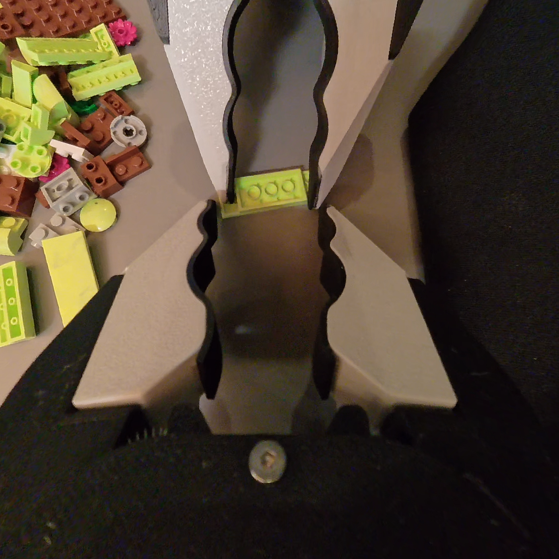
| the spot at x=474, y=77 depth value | 13.2 centimetres |
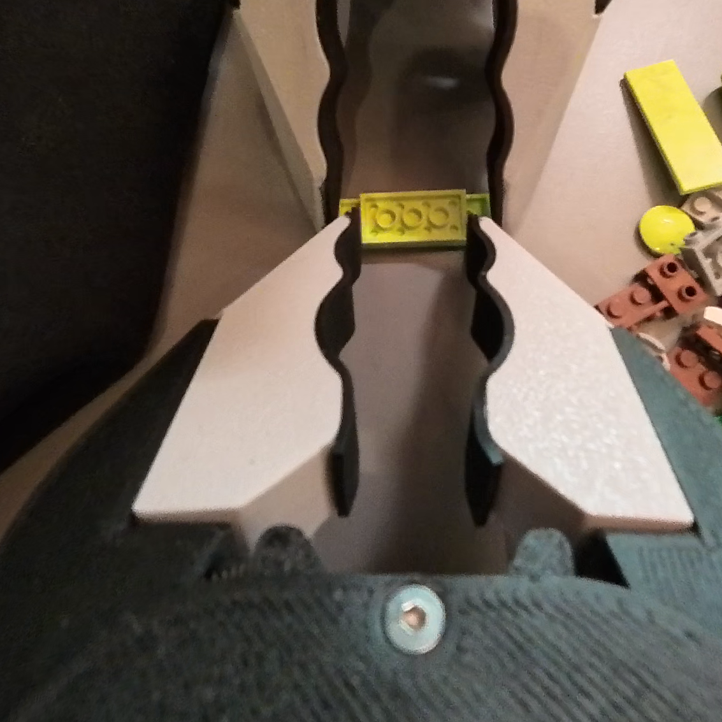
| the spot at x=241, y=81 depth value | 16.6 centimetres |
